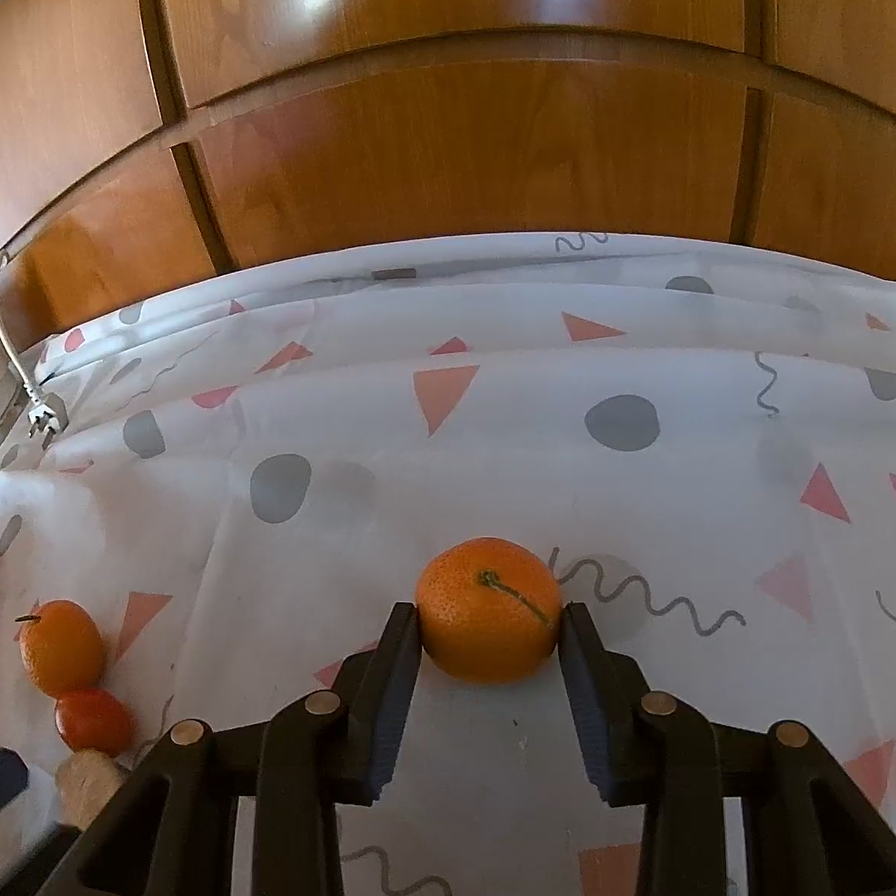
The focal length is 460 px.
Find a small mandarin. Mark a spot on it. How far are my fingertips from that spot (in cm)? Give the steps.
Where the fingertips would meet: at (491, 618), depth ≈ 12.9 cm
Small mandarin: at (488, 619), depth ≈ 10.9 cm
Ahead = object depth − fingertip depth = 10.9 − 12.9 = -2.0 cm
Right of the fingertips ≈ -0.1 cm
Down from the fingertips ≈ -0.5 cm
Straight-line distance = √(ahead² + right² + down²) = √((-2.0)² + (-0.1)² + (-0.5)²) = 2.1 cm
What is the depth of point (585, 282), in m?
0.25
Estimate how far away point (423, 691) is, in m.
0.12
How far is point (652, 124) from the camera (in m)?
0.20
